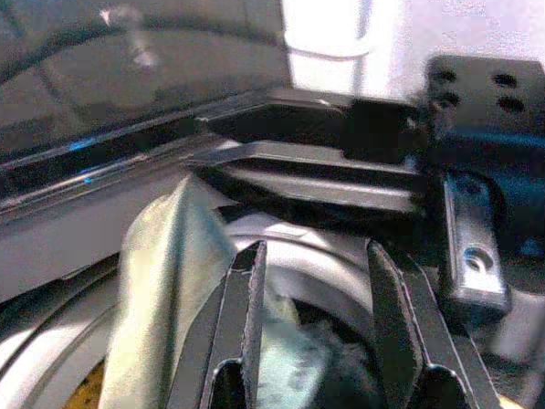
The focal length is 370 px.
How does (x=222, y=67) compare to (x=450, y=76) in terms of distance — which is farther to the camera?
(x=222, y=67)

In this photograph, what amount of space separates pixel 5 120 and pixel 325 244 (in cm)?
31.4

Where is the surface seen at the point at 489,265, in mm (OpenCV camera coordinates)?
(49, 14, 83)

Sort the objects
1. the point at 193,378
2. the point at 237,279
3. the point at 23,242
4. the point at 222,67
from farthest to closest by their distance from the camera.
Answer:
1. the point at 222,67
2. the point at 23,242
3. the point at 237,279
4. the point at 193,378

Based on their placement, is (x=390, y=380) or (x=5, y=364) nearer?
(x=390, y=380)

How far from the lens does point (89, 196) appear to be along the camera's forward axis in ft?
0.92

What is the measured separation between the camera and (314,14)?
57.4 centimetres

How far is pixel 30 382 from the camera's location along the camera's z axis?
1.141 ft

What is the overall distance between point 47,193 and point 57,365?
197 millimetres

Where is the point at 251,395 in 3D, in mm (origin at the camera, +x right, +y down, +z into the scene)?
(-4, 39, 75)

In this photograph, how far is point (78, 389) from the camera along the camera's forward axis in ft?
1.25

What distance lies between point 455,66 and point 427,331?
8.0 centimetres

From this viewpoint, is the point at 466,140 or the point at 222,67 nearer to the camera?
the point at 466,140

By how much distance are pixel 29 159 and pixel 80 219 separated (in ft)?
0.18

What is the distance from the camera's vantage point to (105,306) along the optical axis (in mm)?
377

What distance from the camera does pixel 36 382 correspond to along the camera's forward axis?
352 mm

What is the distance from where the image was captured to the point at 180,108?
1.078 ft

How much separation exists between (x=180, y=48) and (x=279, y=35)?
0.344 ft

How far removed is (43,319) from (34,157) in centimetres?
16.4

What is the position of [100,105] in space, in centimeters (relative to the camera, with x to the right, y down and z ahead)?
(-13.8, -8.0, 29.5)

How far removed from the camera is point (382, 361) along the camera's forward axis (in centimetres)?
8.7

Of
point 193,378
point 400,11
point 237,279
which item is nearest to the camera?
point 193,378

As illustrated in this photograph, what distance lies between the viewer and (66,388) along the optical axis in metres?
0.37
